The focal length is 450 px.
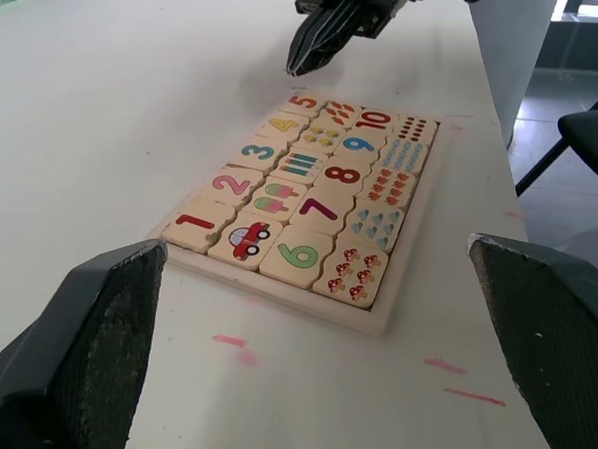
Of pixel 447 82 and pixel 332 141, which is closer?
pixel 332 141

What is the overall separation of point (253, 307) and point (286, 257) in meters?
0.032

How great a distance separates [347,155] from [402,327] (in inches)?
5.06

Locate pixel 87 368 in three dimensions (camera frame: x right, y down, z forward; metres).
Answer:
(-0.030, 0.020, 0.063)

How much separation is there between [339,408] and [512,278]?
4.18 inches

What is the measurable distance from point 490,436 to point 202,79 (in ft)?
1.087

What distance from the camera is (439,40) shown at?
464 millimetres

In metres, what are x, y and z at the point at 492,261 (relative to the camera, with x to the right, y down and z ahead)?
(0.040, 0.008, 0.096)

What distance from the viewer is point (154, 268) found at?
3.55 inches

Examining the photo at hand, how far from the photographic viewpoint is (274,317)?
0.664 ft

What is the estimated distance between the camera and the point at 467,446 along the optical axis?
0.165m

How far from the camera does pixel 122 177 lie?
275mm

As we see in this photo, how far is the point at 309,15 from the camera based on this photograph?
355 millimetres

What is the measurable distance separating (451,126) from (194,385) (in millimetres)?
256

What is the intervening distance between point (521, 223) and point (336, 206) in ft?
0.338

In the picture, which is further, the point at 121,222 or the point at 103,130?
the point at 103,130

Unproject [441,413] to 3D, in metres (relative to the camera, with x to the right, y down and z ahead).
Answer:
(0.053, 0.070, 0.173)

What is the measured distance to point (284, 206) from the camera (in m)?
0.254

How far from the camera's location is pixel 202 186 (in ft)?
0.875

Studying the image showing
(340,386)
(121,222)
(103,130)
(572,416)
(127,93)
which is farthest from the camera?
(127,93)

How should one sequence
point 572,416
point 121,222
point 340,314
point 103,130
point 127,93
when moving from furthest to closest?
point 127,93 → point 103,130 → point 121,222 → point 340,314 → point 572,416

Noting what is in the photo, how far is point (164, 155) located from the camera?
0.295 meters

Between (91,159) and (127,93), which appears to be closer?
(91,159)
